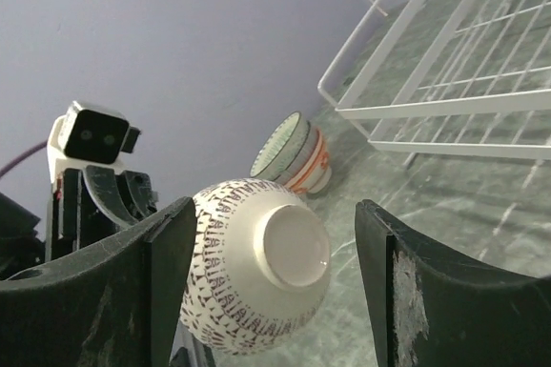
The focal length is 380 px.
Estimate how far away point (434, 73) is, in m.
0.501
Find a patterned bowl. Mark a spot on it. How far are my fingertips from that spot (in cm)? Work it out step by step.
Where the fingertips would meet: pixel (282, 203), depth ≈ 14.9 cm
Patterned bowl: pixel (258, 277), depth ≈ 20.0 cm
Forward = object depth - fingertip depth = 20.0 - 14.9 = 5.1 cm
Right of the fingertips ≈ -1.4 cm
Down from the fingertips ≈ 4.5 cm
Total distance = √(forward² + right² + down²) = √(5.1² + (-1.4)² + 4.5²) = 6.9 cm
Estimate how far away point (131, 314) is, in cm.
8.6
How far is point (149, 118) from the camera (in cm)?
69.2
